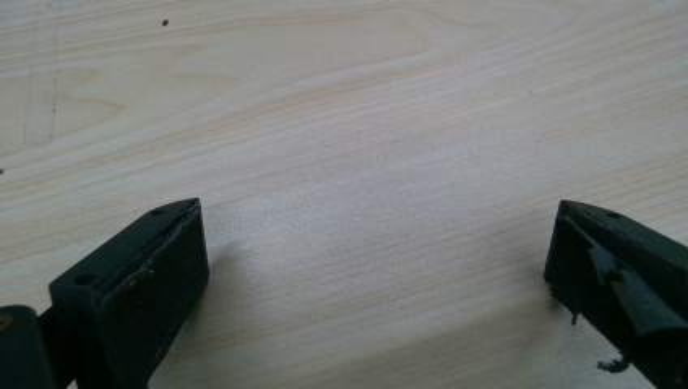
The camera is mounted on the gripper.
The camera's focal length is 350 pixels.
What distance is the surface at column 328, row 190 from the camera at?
114 mm
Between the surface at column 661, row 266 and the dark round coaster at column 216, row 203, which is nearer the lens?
There isn't a dark round coaster in this view.
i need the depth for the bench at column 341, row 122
125 mm
